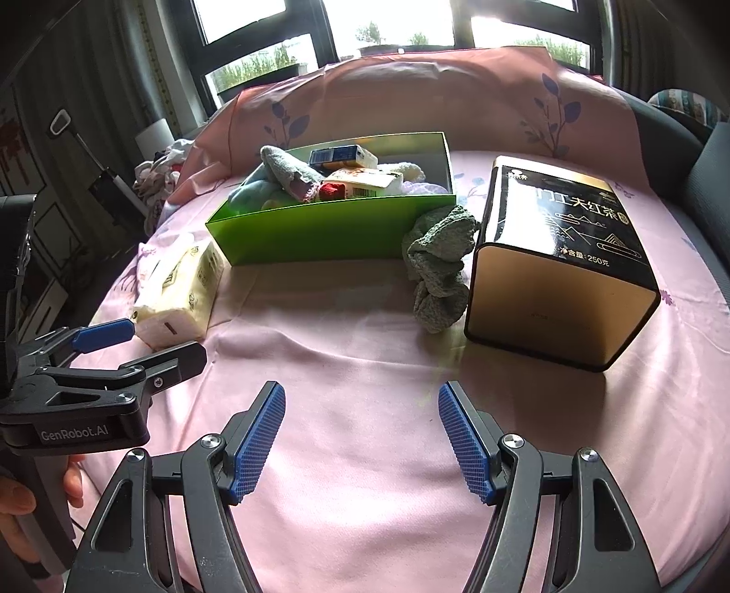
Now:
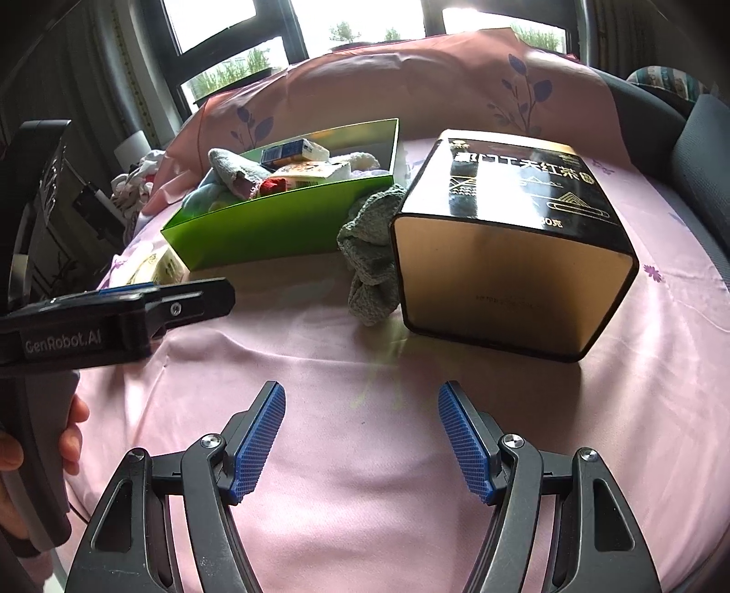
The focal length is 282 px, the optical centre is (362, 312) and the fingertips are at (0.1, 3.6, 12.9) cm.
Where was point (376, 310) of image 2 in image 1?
[442, 320]
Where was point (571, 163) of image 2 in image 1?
[610, 202]
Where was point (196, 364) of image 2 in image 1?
[250, 361]
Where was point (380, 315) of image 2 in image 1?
[445, 324]
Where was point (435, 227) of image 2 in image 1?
[511, 257]
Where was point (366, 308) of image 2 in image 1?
[433, 317]
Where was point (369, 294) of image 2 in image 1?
[436, 305]
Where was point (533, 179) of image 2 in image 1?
[583, 218]
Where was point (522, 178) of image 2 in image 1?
[575, 217]
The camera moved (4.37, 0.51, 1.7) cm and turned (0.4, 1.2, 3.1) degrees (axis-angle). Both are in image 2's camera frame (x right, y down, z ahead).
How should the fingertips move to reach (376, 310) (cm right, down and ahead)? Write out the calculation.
Same point in image 1: (442, 320)
Lens distortion: small
With the camera's turn undone = (442, 320) rotated by (-0.4, -1.2, -3.1) degrees = (436, 318)
Disparity in x = 436 − 376 = 60 px
Pixels from centre = 436 − 362 = 74 px
Depth = (focal length × move right − pixels from centre × move ahead) ÷ disparity = (282 × 4.37 − 74 × 1.7) ÷ 60 = (1232.34 − 125.8) ÷ 60 = 1106.54 ÷ 60 = 18.4 cm
Right of the camera = (x − centre x) × depth ÷ focal length = (376 − 362) × 18.4 ÷ 282 = 0.9 cm
Down from the camera = (y − centre y) × depth ÷ focal length = (310 − 312) × 18.4 ÷ 282 = -0.1 cm
From the fingertips = (right, down, depth) − fingertips = (0.9, -0.1, 18.4) − (0.1, 3.6, 12.9) = (0.8, -3.7, 5.5) cm
Between the fingers? no
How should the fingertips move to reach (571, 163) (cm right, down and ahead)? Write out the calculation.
Same point in image 1: (610, 202)
Lens distortion: too large to triangulate
Depth by eye ≈ 12.9 cm
Right of the camera ≈ 13.9 cm
Down from the camera ≈ -9.9 cm
From the fingertips = (right, down, depth) − fingertips = (13.9, -9.9, 12.9) − (0.1, 3.6, 12.9) = (13.8, -13.5, 0.0) cm
Between the fingers? no
